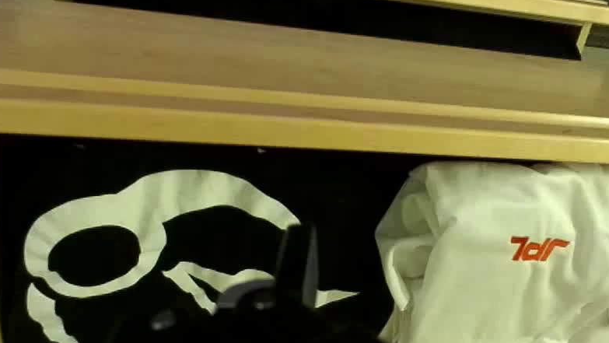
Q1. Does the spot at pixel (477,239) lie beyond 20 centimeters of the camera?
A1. yes

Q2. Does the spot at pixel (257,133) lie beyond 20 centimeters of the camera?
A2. yes

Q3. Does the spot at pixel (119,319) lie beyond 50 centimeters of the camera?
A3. no

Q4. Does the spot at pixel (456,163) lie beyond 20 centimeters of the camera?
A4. yes

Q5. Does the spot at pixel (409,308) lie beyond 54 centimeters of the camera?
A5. no

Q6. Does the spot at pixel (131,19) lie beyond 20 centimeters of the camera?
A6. yes

